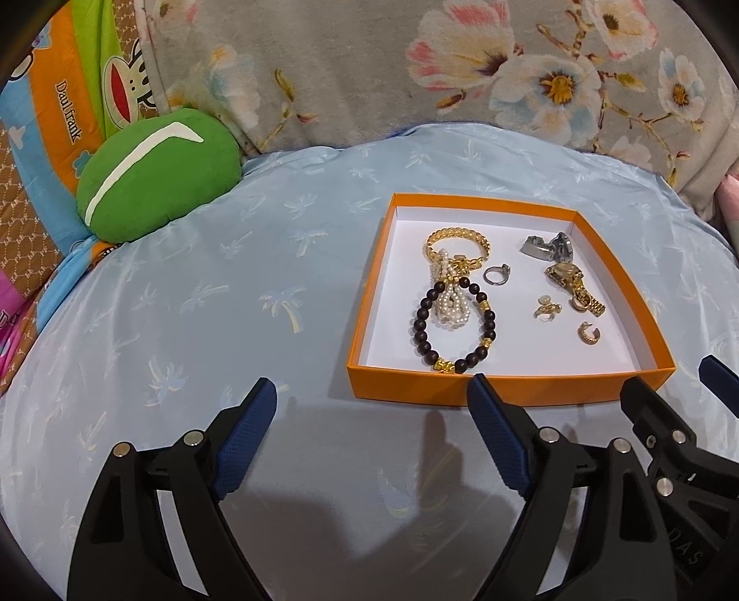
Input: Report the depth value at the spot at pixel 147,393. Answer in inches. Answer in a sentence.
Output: The estimated depth of the spot at pixel 147,393 from the camera is 5.9 inches.
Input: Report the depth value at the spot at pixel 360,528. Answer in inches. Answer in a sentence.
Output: The estimated depth of the spot at pixel 360,528 from the camera is 3.8 inches.
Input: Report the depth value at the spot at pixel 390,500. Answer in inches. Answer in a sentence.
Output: The estimated depth of the spot at pixel 390,500 from the camera is 4.2 inches.
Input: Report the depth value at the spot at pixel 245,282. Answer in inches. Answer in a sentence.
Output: The estimated depth of the spot at pixel 245,282 from the camera is 9.3 inches.
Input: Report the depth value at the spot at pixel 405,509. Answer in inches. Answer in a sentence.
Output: The estimated depth of the spot at pixel 405,509 from the camera is 4.0 inches.
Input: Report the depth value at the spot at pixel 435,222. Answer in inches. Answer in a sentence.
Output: The estimated depth of the spot at pixel 435,222 from the camera is 11.0 inches.
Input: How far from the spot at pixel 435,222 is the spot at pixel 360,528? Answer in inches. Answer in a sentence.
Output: From the spot at pixel 360,528 to the spot at pixel 435,222 it is 10.5 inches.
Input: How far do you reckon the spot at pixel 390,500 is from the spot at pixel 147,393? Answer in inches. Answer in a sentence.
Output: The spot at pixel 390,500 and the spot at pixel 147,393 sit about 6.9 inches from each other.
